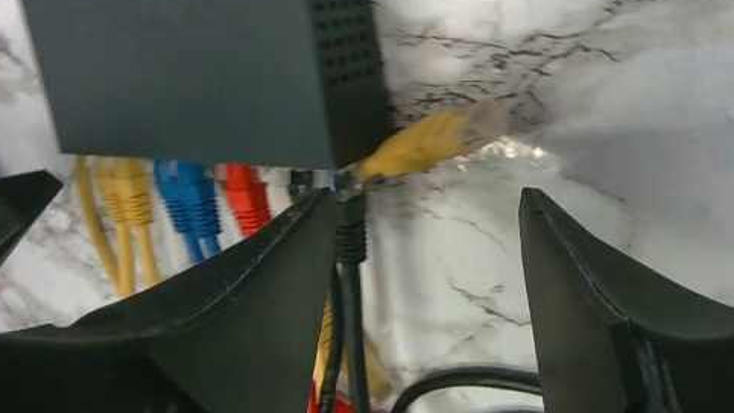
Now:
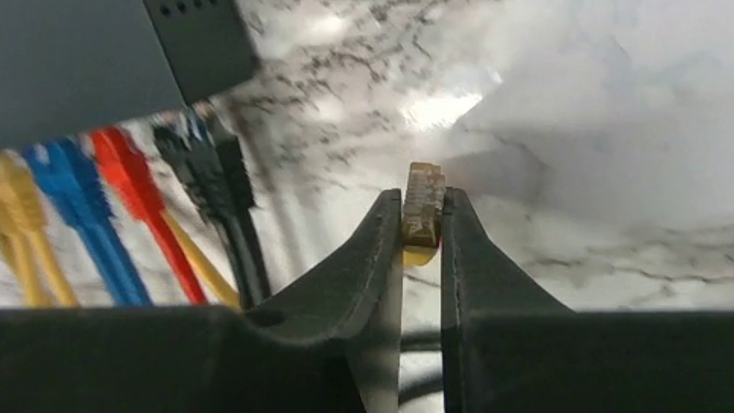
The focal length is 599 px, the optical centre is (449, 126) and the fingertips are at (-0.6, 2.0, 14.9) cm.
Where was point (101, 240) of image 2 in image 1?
[203, 249]
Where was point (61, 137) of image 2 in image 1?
[200, 161]
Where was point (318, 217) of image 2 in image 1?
[406, 242]
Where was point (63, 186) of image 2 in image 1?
[183, 197]
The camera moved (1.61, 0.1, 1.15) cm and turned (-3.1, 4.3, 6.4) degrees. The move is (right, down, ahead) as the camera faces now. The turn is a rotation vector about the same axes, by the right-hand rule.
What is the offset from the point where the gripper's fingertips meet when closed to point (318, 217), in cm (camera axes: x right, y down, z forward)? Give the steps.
In image 1: (406, 242)
Lens distortion: small
Corrected for the turn = (406, 242) rotated by (3.1, -4.3, -6.4) degrees = (373, 216)
Parallax in x = 373 − 318 = 55 px
Pixels from centre = 373 − 449 = -76 px
Depth = (focal length × move right − pixels from centre × move ahead) / parallax = (599 × 1.61 − (-76) × 1.15) / 55 = (964.39 − (-87.4)) / 55 = 1051.79 / 55 = 19.1 cm
Right of the camera = (x − centre x) × depth / focal length = (318 − 449) × 19.1 / 599 = -4.2 cm
Down from the camera = (y − centre y) × depth / focal length = (217 − 126) × 19.1 / 599 = 2.9 cm
From the fingertips = (right, down, depth) − fingertips = (-4.2, 2.9, 19.1) − (-0.6, 2.0, 14.9) = (-3.6, 0.9, 4.2) cm
Between the fingers? no
